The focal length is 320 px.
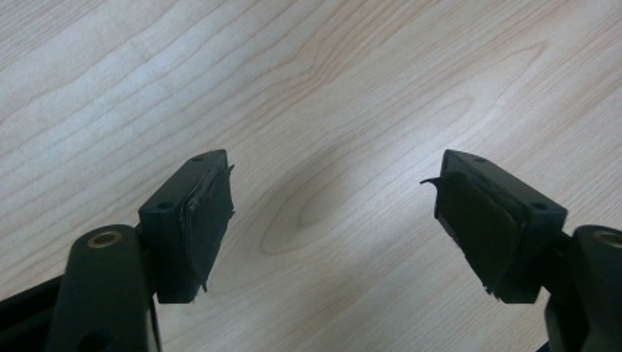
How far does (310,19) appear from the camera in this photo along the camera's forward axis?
14.8 centimetres

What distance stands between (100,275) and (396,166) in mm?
127

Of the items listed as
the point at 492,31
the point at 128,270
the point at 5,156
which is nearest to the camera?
the point at 128,270

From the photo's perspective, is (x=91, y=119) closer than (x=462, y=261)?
Yes

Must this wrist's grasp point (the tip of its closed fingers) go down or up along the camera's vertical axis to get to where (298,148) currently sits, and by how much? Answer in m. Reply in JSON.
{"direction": "up", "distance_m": 0.020}

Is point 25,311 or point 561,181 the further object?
point 561,181

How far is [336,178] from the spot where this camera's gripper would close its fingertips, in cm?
3.9

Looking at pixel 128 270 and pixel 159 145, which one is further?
pixel 159 145

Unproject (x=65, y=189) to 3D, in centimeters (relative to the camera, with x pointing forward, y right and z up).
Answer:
(13.9, -10.8, -0.6)

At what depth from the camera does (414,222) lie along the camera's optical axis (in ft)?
0.513

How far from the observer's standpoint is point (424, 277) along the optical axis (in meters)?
0.158

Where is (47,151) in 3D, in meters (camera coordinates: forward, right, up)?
(0.137, -0.115, 0.011)

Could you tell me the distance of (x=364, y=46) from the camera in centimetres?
15.1

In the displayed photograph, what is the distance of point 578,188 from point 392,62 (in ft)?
0.390

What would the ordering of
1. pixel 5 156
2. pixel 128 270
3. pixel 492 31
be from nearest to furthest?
pixel 128 270 → pixel 5 156 → pixel 492 31

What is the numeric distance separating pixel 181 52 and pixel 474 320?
0.193 m

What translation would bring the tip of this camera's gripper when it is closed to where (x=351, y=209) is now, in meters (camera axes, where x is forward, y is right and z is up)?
(0.039, 0.010, -0.008)

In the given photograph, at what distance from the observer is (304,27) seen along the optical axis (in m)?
0.148

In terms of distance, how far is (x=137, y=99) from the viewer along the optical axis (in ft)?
0.461

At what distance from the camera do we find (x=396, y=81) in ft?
0.503

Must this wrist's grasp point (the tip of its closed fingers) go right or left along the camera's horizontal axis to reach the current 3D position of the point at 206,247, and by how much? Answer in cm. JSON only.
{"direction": "left", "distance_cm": 3.7}

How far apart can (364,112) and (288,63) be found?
0.139 ft

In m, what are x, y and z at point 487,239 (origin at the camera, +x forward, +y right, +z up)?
(0.080, 0.044, -0.016)

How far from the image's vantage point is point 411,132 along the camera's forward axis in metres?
0.155

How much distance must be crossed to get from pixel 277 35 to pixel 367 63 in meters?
0.044

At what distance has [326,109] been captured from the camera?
0.150m

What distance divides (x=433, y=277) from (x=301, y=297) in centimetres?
6.6
